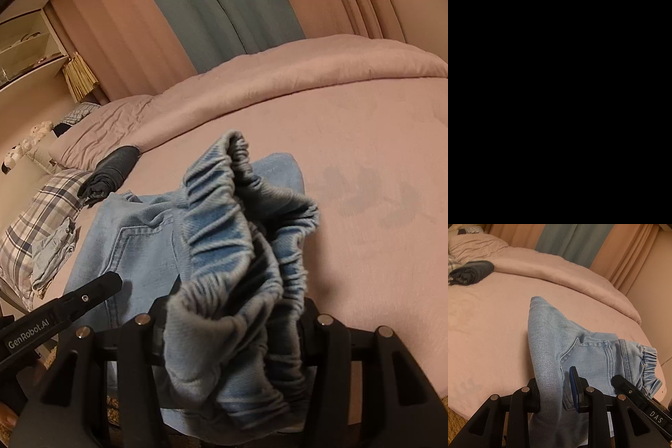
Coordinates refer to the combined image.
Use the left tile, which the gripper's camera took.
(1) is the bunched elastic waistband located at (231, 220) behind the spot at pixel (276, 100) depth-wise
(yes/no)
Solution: No.
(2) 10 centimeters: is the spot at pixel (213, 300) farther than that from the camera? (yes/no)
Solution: No.
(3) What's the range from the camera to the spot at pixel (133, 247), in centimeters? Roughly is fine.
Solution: 18 centimeters.
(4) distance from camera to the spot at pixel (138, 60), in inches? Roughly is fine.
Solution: 45 inches.
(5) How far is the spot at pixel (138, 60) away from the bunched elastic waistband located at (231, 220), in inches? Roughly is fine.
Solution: 68 inches.
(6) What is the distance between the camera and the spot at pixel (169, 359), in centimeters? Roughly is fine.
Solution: 6 centimeters.
